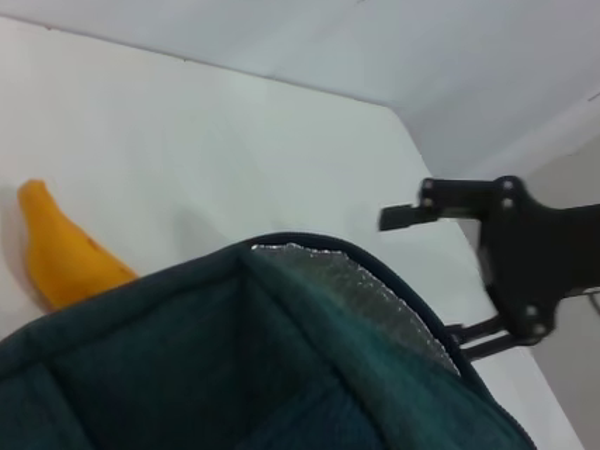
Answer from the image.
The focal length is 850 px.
which is nearer, the surface at (85, 266) or the surface at (507, 17) Answer: the surface at (85, 266)
Is the surface at (11, 123) out past 30 inches from the camera? Yes or no? Answer: no
How far back from the lens is the surface at (583, 42) in inches? Answer: about 37.2 inches
Can you tell if the surface at (571, 51) is more than 30 inches away from the camera? Yes or no? Answer: yes
